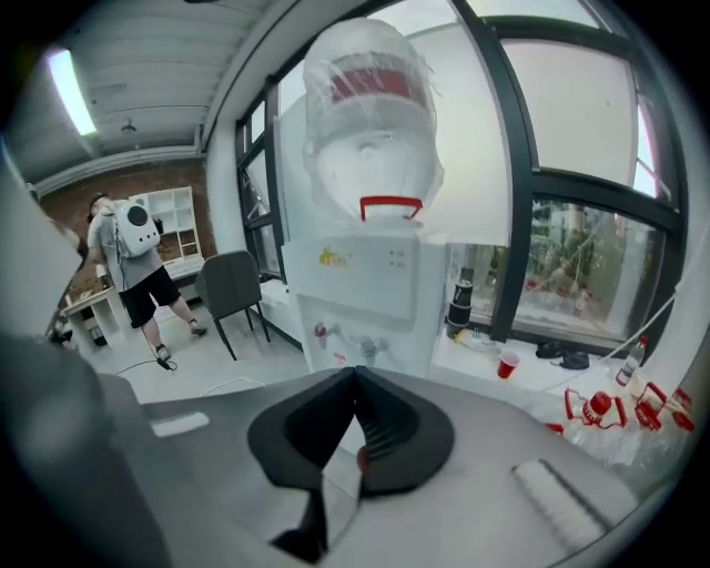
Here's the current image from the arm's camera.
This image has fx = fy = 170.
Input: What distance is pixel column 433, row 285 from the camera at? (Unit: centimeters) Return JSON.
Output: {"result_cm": 17.8}
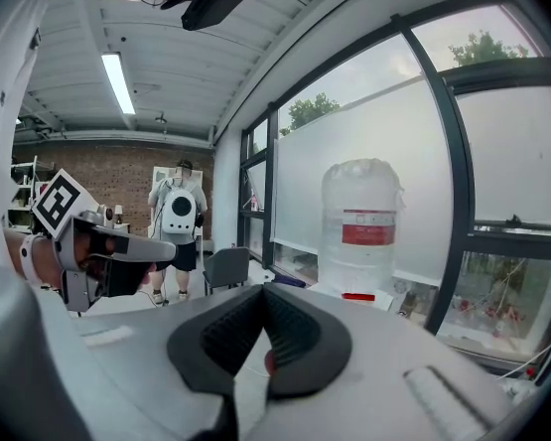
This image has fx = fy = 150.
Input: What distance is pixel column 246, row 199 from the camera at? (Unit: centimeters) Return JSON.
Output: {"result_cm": 249.4}
